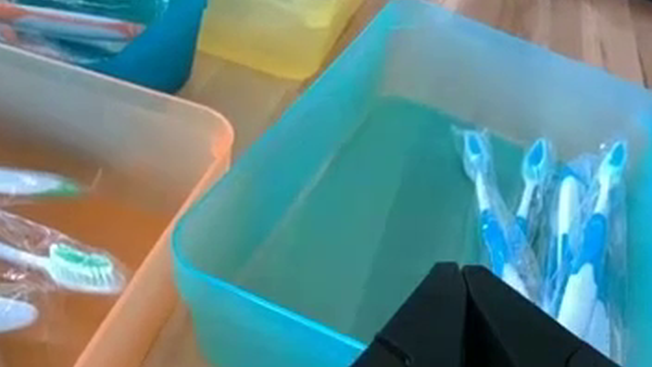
The 3D distance between the light teal bin at <280, 256> and the surface at <334, 171> comes to 2.9 inches.
Comparing the light teal bin at <280, 256> with the surface at <597, 132>, the nearer to the camera is the light teal bin at <280, 256>.
The camera is separated from the surface at <388, 117> by 16.0 inches.
Ranking the surface at <334, 171> and the surface at <295, 301> by depth, the farther comes out as the surface at <334, 171>.
distance from the surface at <60, 195> to the surface at <388, 117> is roughly 8.1 inches
